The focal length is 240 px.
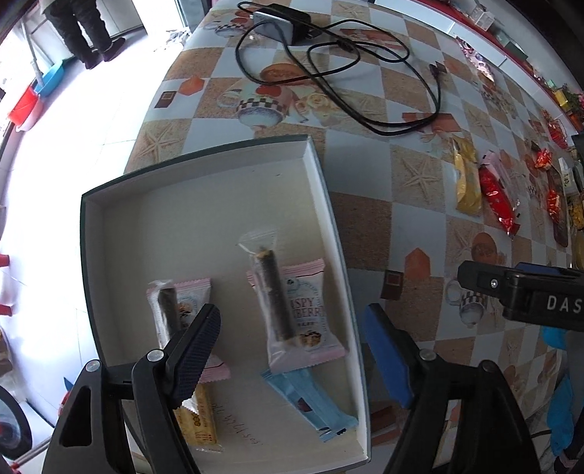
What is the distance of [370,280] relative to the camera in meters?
0.191

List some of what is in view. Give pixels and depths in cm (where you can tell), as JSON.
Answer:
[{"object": "pink packet", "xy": [194, 295], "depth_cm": 16.2}, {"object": "black charger", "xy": [281, 18]}, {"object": "blue packet", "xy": [308, 403], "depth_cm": 15.4}]

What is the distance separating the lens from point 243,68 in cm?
21.4

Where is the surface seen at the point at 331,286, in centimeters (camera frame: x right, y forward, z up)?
(3.0, 17.7, -3.7)

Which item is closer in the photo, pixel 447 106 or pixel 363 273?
pixel 363 273

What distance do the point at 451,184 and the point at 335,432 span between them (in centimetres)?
27.3

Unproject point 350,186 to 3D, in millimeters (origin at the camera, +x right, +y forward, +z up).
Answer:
(51, 201, 44)

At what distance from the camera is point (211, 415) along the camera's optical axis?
0.487 ft

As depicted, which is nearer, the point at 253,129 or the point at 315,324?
the point at 315,324

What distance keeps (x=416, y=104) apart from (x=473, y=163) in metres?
0.097

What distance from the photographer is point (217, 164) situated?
0.181 metres

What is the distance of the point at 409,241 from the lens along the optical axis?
19.8cm

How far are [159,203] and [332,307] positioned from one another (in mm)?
169

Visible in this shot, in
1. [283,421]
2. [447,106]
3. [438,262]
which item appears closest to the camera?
[283,421]

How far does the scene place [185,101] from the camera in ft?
0.671

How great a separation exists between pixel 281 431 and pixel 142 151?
0.972ft

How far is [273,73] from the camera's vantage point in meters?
0.217

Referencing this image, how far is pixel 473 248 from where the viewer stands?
202 mm
